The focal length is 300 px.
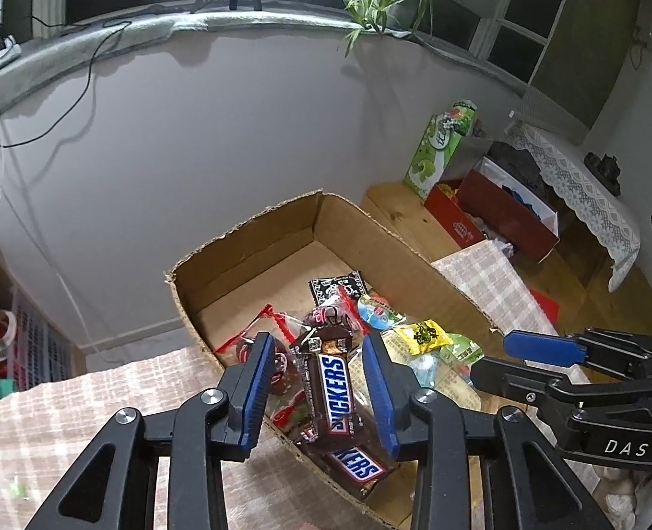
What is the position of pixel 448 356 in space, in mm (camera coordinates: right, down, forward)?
(100, 75, 218)

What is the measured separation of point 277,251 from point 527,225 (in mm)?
684

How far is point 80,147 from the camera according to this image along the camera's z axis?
0.34m

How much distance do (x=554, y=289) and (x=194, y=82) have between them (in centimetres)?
111.9

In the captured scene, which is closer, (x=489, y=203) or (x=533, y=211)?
(x=489, y=203)

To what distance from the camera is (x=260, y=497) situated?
0.512 ft

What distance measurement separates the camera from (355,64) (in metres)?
0.50

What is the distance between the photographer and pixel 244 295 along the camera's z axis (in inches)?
9.85

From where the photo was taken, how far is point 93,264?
520 millimetres

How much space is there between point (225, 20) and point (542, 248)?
864mm

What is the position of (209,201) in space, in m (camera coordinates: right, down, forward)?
(-0.248, -0.136, 0.587)

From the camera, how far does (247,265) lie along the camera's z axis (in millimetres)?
252

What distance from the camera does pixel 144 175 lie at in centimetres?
45.8

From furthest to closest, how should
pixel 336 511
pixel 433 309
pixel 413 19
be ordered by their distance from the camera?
pixel 413 19, pixel 433 309, pixel 336 511

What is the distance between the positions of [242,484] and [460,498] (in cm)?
18.2

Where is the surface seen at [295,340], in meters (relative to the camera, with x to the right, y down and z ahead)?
(-0.019, 0.049, 0.186)

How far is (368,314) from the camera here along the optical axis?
0.24 meters

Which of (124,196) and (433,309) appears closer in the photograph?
(433,309)

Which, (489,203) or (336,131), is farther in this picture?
(489,203)

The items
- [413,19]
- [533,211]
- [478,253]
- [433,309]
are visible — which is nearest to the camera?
[433,309]

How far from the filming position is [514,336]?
16.4 cm

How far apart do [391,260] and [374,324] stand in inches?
2.38

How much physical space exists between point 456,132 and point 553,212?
0.40 metres
